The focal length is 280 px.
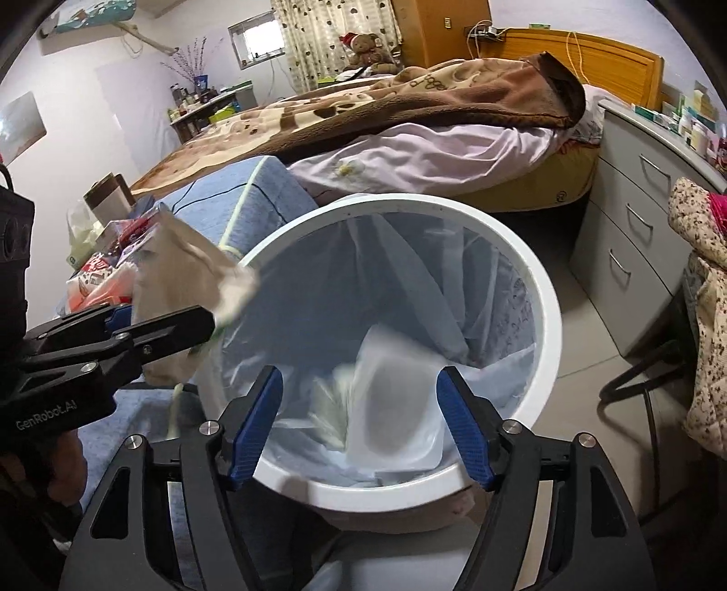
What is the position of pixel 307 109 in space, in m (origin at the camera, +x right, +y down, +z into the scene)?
(-0.176, -0.704, 0.838)

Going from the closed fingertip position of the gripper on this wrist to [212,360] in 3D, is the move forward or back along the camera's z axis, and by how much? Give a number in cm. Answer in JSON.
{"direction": "forward", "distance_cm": 3.7}

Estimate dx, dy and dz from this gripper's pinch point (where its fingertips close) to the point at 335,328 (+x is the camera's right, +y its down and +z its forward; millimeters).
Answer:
(-22, -10, 155)

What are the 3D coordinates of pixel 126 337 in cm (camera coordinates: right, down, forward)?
(-9.3, 1.4, 8.5)

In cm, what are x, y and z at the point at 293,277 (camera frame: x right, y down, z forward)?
(-5.7, -2.3, 25.2)

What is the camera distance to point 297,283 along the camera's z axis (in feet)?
0.839

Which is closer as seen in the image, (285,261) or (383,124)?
(285,261)

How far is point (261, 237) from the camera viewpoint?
12.77 inches

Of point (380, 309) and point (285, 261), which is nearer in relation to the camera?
point (285, 261)

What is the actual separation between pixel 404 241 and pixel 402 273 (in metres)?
0.036

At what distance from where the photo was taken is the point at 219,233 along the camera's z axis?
0.280 metres

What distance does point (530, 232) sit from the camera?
87.4 centimetres

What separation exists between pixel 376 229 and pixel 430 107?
484 mm

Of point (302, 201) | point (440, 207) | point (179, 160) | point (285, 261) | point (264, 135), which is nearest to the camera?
point (440, 207)

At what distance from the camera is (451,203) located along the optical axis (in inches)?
8.38

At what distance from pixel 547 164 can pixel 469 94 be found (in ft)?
0.891

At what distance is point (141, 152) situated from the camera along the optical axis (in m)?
1.440

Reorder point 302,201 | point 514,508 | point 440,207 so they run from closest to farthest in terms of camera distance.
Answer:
point 514,508, point 440,207, point 302,201

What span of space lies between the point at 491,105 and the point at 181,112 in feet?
8.523

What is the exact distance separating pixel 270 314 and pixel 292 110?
1.067 m

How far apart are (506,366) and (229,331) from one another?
208 mm

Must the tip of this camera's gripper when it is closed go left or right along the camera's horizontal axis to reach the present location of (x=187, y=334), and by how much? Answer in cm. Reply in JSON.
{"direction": "left", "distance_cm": 7.9}

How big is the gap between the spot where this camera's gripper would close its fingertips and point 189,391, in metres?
0.124

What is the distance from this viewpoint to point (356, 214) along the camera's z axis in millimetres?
249

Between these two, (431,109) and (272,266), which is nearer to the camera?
(272,266)

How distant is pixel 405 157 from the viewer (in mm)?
515

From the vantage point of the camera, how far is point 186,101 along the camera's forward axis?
1.733 m
